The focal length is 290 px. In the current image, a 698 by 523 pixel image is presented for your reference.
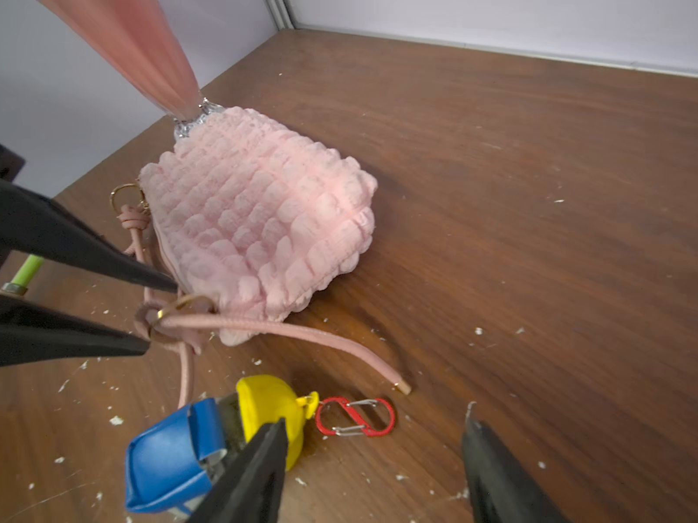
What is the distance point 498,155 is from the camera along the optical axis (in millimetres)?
312

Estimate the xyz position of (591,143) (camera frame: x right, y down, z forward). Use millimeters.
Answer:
(243, -110, 282)

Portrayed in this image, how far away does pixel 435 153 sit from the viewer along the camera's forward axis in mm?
346

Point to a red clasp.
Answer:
(355, 423)

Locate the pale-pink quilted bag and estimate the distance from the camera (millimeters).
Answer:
[259,217], 265 millimeters

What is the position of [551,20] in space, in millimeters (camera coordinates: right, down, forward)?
(240, -267, 335)

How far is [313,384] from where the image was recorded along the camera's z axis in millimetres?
228

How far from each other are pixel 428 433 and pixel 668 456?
122mm

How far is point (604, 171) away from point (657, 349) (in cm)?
16.1

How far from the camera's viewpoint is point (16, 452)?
28.3cm

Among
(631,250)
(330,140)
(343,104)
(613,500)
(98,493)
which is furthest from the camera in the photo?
(343,104)

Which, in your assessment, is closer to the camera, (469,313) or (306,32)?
(469,313)

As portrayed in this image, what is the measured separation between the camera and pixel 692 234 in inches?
7.93

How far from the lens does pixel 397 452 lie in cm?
18.2

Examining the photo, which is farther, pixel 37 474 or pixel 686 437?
pixel 37 474

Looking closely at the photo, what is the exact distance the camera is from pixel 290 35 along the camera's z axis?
2.272 feet

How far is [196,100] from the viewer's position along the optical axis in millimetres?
475

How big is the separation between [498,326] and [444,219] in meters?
0.111

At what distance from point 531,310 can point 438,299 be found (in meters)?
0.066
